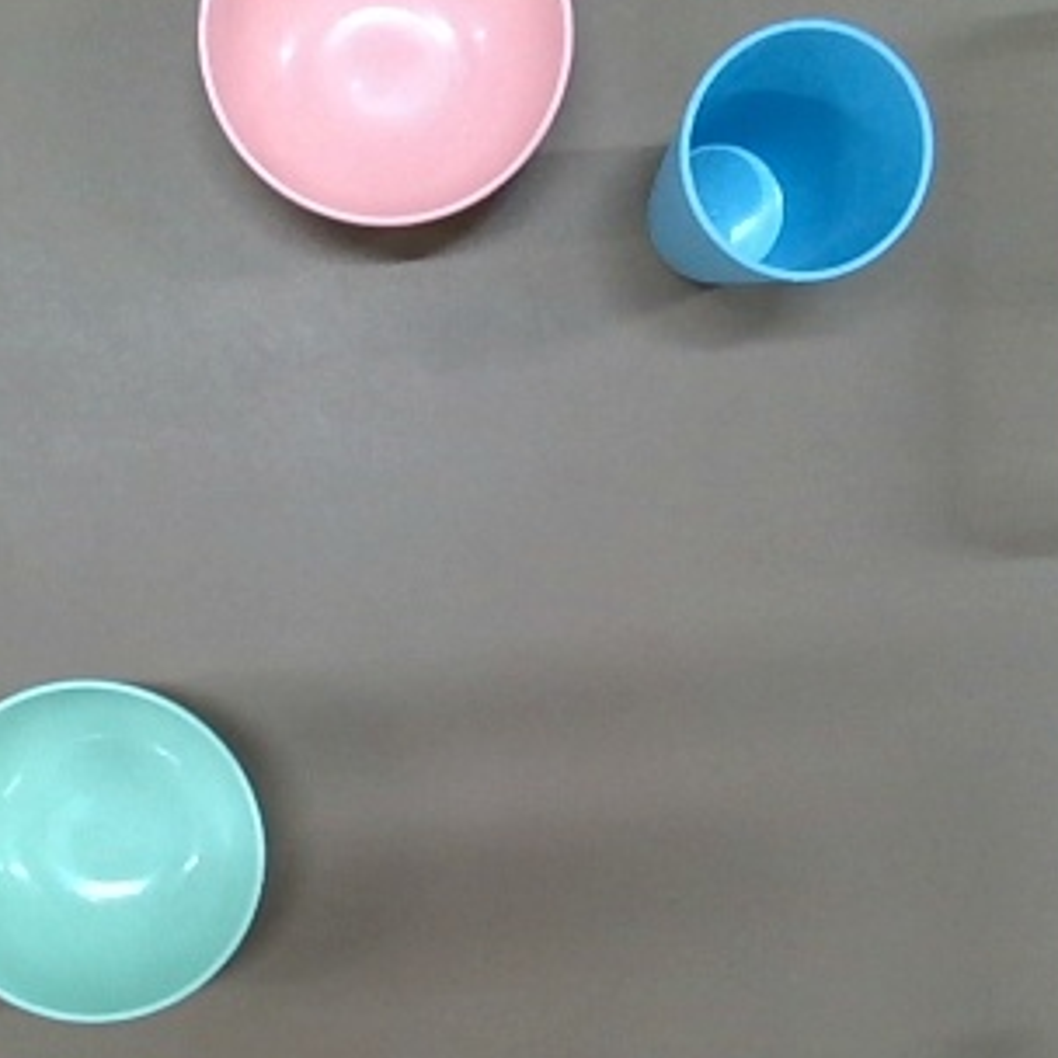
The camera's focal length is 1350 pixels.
The camera is separated from the blue cup seen at (798, 161) by fifty-two centimetres.
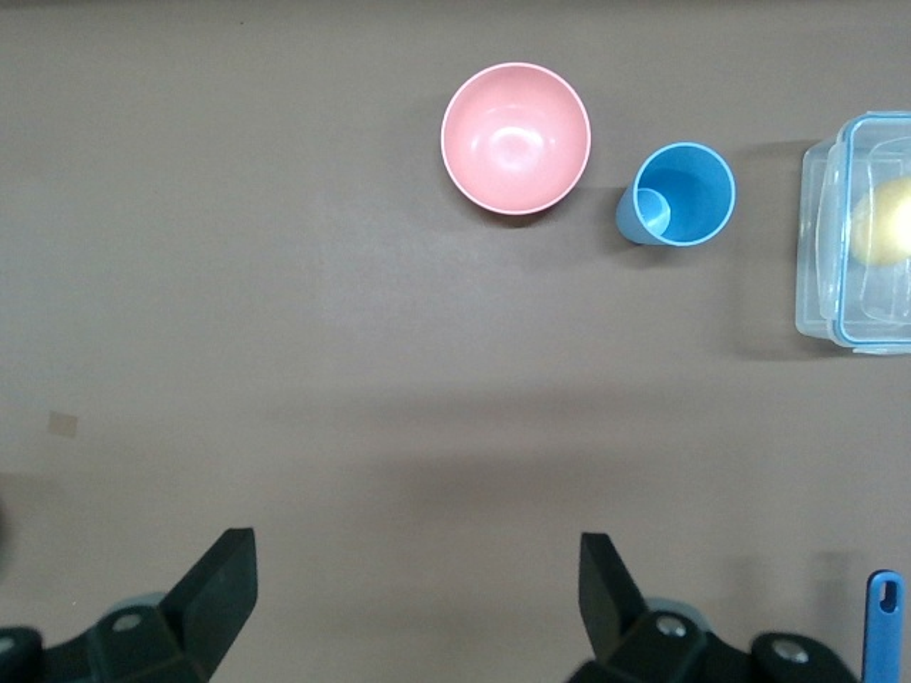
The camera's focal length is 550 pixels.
The camera is separated from the blue cup by fifty-two centimetres.
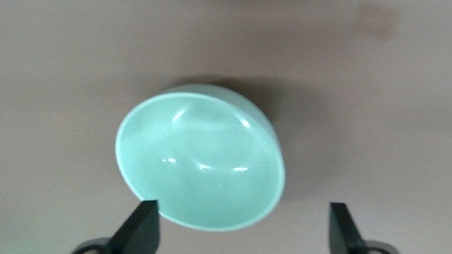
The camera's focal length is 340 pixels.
The camera is separated from the pale green bowl by twenty-nine centimetres.
